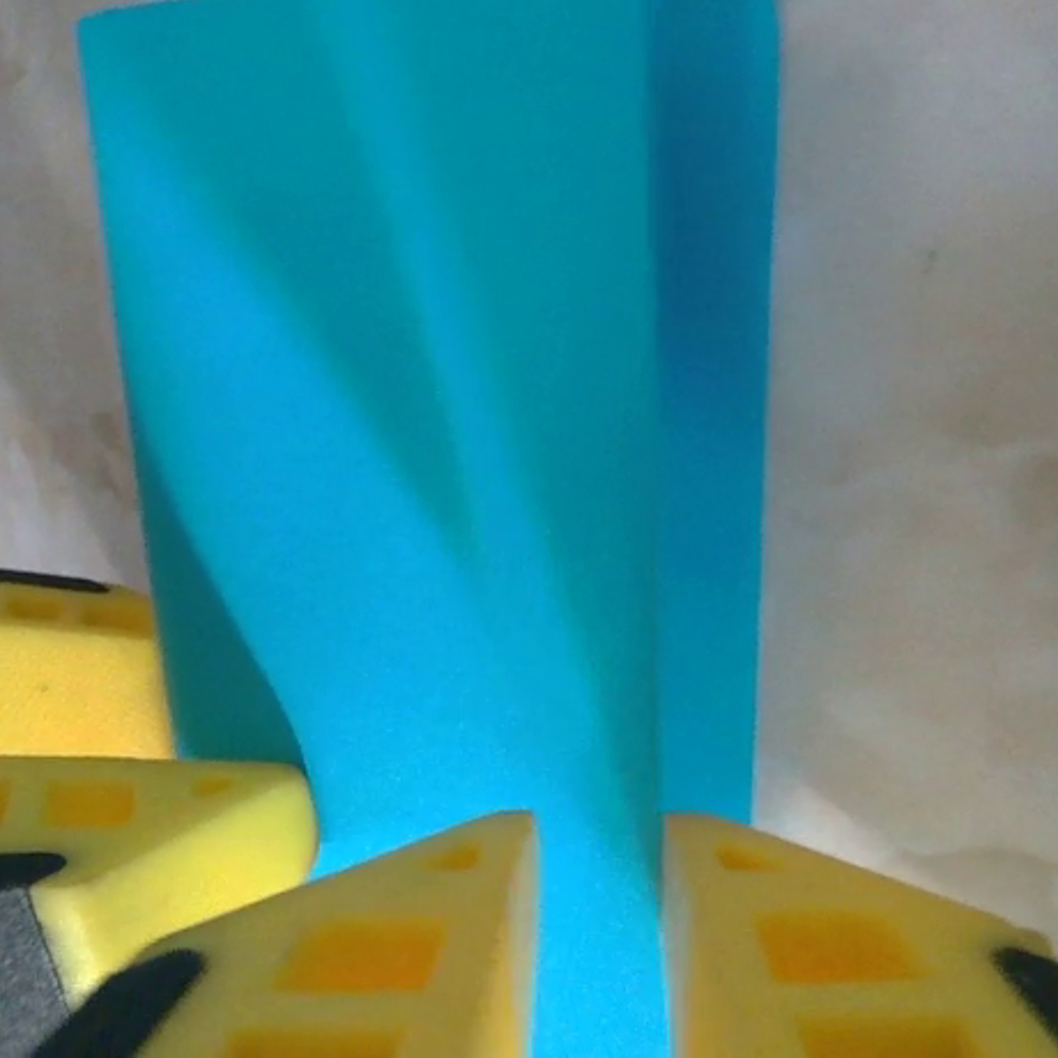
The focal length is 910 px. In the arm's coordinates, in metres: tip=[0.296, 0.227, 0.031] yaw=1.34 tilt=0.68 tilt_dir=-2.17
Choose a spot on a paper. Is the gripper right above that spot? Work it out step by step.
Paper: pixel (435, 369)
Where the gripper would land: (651, 819)
Offset right in the image ≈ -0.026 m
Offset up in the image ≈ 0.049 m
Image right, in the arm's axes = (cos(yaw), sin(yaw)) = (cos(1.34), sin(1.34)) = (0.229, 0.973)
Image up, in the arm's axes = (-sin(yaw), cos(yaw)) = (-0.973, 0.229)
Move = offset right × image right + offset up × image up = -0.026 × (0.229, 0.973) + 0.049 × (-0.973, 0.229) = (-0.054, -0.014) m
New position = tip + move = (0.296, 0.227) + (-0.054, -0.014) = (0.242, 0.213) m
Distance to move = √((-0.054)² + (-0.014)²) = 0.056 m
Lined up (within 0.02 m)? 0.056 ≥ 0.02, so no
